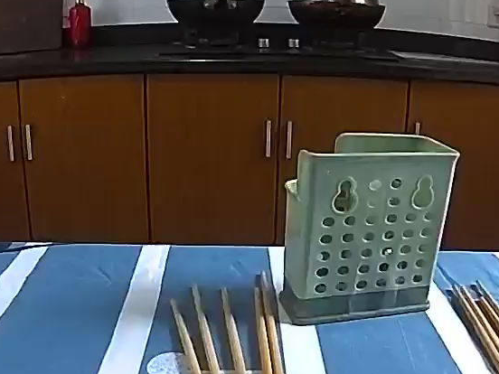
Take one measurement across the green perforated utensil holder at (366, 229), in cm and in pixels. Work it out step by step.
Actual size ≈ 15.7 cm
Edge pixels: (360, 317), (375, 134)
Size in pixels = √((375 − 360)² + (317 − 134)²) = 184 px
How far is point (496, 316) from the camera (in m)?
0.449
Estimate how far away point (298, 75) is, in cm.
150.1
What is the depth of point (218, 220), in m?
1.666
